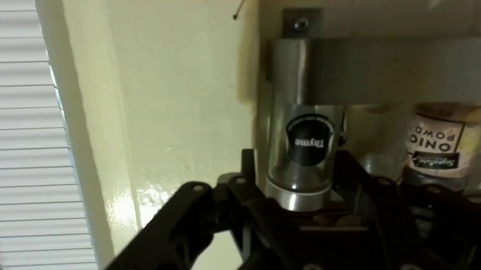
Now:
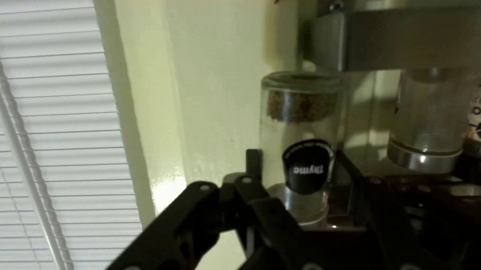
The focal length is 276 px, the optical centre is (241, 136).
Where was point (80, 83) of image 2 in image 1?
[20, 95]
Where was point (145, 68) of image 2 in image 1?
[98, 79]
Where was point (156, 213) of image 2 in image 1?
[112, 235]
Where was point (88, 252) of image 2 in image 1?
out of view
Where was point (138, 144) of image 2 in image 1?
[90, 162]
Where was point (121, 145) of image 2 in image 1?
[70, 164]
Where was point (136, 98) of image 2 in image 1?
[88, 111]
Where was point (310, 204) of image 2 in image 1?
moved
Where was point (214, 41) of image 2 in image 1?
[165, 59]
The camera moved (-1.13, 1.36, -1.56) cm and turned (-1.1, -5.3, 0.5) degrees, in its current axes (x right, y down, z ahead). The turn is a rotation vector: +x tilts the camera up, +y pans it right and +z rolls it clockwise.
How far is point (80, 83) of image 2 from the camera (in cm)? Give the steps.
Match in image 1: (20, 95)
Lens distortion: small
With the camera's turn undone = (20, 95) rotated by (1.1, 5.3, -0.5) degrees = (58, 94)
Parallax in x = 58 − 80 = -22 px
Pixels from centre = 58 − 241 = -183 px
Depth = (focal length × move right − pixels from centre × move ahead) / parallax = (276 × (-1.13) − (-183) × (-1.56)) / (-22) = (-311.88 − 285.48) / (-22) = -597.36 / (-22) = 27.2 cm
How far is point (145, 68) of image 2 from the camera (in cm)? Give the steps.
Match in image 1: (98, 79)
Lens distortion: small
With the camera's turn undone = (98, 79) rotated by (1.1, 5.3, -0.5) degrees = (128, 77)
Parallax in x = 128 − 145 = -17 px
Pixels from centre = 128 − 241 = -113 px
Depth = (focal length × move right − pixels from centre × move ahead) / parallax = (276 × (-1.13) − (-113) × (-1.56)) / (-17) = (-311.88 − 176.28) / (-17) = -488.16 / (-17) = 28.7 cm
